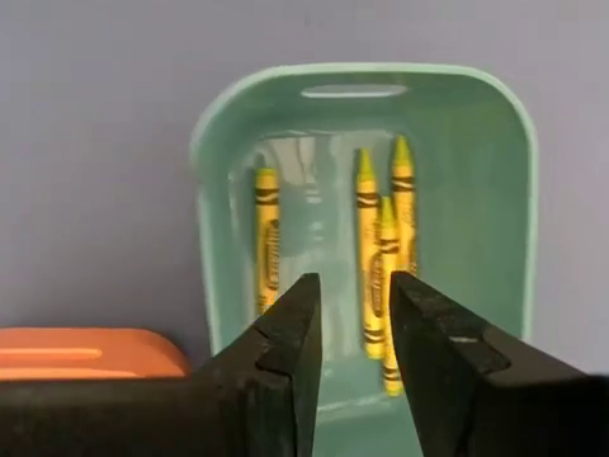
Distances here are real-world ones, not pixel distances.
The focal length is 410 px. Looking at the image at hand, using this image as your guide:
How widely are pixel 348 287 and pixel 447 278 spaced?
0.04m

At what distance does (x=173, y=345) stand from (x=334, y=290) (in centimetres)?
6.9

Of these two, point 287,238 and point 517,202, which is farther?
point 287,238

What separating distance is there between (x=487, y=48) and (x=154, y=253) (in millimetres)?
166

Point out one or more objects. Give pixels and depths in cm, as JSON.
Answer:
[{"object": "teal tray", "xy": [486, 189], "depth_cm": 14.0}]

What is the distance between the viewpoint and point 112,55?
5.88 inches

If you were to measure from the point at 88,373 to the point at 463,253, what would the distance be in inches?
5.16

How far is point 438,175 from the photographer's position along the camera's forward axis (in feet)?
0.54

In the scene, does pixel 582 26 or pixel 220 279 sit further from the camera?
pixel 582 26

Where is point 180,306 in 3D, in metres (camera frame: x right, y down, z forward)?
(-0.050, 0.031, 0.168)

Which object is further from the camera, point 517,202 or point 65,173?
point 65,173

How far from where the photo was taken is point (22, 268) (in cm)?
15.3

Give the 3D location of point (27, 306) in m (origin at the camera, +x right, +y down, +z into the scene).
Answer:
(-0.104, 0.029, 0.156)

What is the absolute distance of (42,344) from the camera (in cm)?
13.4

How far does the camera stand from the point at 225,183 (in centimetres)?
16.0

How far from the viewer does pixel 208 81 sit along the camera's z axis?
15.7 cm

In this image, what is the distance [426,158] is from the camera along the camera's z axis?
0.550 ft

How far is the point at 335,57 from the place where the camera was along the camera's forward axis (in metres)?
0.17
